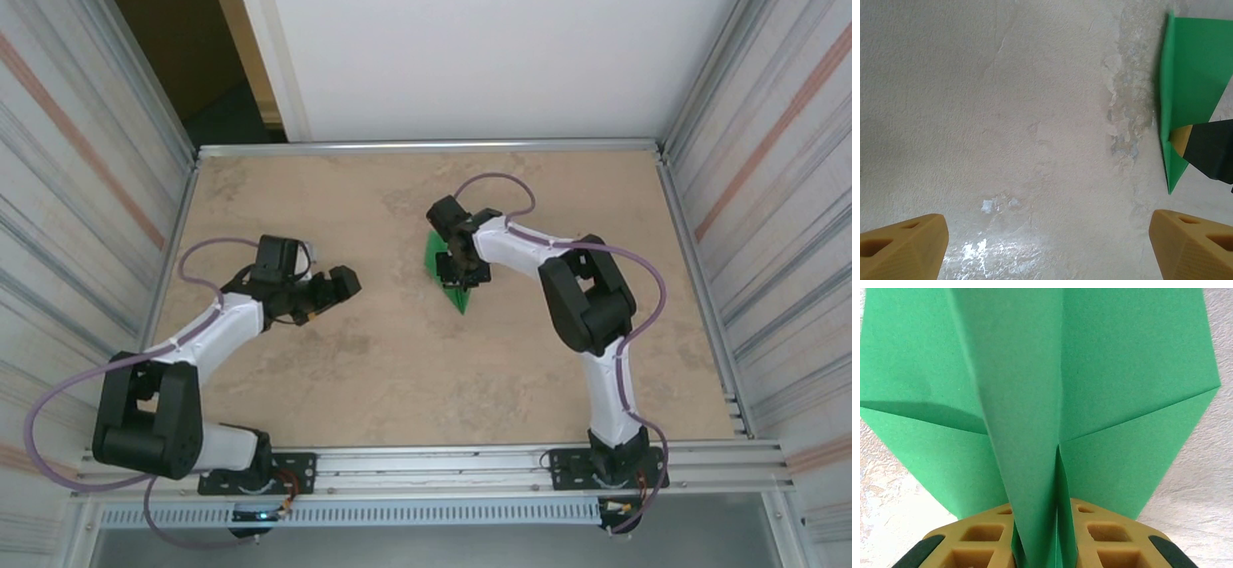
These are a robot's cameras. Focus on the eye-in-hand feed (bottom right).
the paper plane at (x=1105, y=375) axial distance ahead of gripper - 10 mm
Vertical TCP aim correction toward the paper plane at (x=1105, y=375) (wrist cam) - up
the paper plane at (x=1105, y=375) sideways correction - 20 mm right
